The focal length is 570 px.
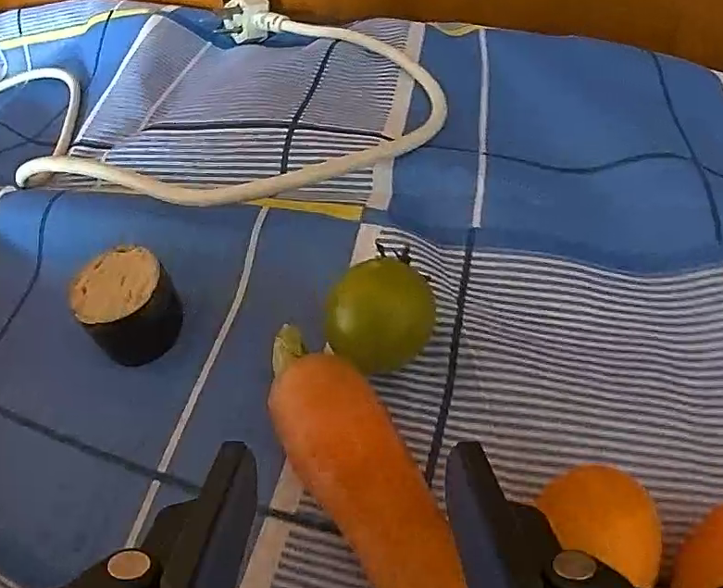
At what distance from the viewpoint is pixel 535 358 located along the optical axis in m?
0.17

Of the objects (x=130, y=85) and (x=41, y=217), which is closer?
(x=41, y=217)

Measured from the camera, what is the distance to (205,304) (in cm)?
19.1

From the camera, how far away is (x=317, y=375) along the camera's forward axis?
0.14m

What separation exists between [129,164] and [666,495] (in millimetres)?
238

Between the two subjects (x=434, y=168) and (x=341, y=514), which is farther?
(x=434, y=168)

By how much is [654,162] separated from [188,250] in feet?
0.60

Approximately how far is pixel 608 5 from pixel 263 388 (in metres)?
0.27

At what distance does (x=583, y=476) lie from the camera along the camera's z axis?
0.12 meters

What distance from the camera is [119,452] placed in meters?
0.16

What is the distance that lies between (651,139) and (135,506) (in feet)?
0.78

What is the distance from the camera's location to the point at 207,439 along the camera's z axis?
6.38 inches

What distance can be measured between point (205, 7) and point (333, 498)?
321 mm

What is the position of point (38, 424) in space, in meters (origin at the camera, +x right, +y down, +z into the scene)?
(-0.109, 0.044, 0.168)

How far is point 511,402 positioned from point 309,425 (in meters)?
0.06

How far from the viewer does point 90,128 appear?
267 mm

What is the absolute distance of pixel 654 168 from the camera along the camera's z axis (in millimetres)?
202

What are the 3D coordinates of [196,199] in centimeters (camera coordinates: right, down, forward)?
(-5.8, -3.3, 19.4)

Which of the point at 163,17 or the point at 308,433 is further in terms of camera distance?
the point at 163,17

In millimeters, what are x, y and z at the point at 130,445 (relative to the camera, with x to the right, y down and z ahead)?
(-71, 47, 162)

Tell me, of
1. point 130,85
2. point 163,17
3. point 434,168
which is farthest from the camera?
point 163,17

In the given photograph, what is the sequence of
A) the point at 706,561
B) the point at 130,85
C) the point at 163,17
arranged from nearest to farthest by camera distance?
the point at 706,561 < the point at 130,85 < the point at 163,17

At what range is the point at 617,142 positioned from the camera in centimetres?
21.5
